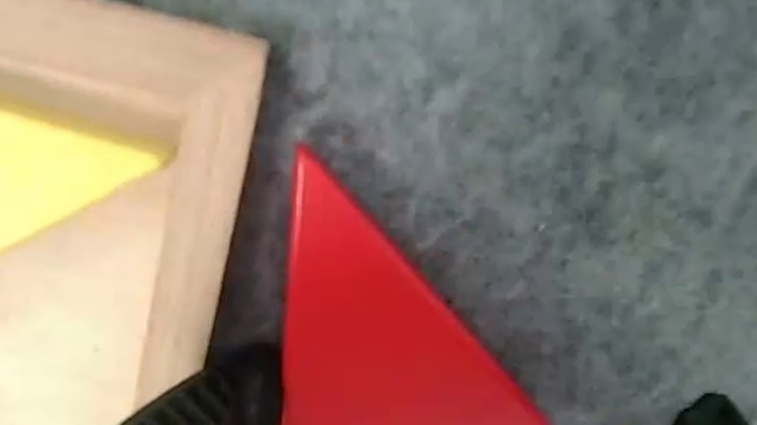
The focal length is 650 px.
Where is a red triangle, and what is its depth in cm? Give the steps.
Location: (380, 385)
Edge pixels: (282, 374), (520, 388)
Size in the image = √((520 - 282)² + (388 - 374)²) = 238 px
Physical size ≈ 4.1 cm
Distance = focal length · physical size / size in the image = 650 · 4.1 / 238 = 11.2 cm
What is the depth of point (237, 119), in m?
0.092
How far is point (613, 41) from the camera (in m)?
0.097
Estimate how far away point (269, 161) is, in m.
0.104
